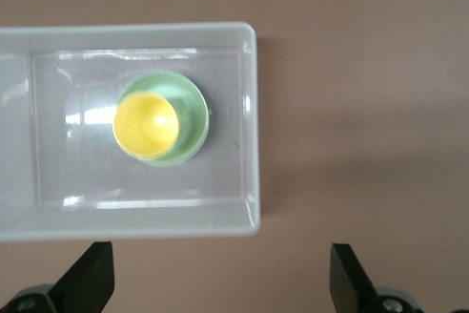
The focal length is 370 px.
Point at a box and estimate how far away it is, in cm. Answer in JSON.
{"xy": [5, 132], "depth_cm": 45.9}
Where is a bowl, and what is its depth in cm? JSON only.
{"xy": [188, 117], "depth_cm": 45.3}
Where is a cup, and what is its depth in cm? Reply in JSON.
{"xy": [145, 126], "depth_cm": 44.5}
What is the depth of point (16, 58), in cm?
48.0
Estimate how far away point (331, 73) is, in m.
0.518
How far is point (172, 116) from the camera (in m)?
0.441
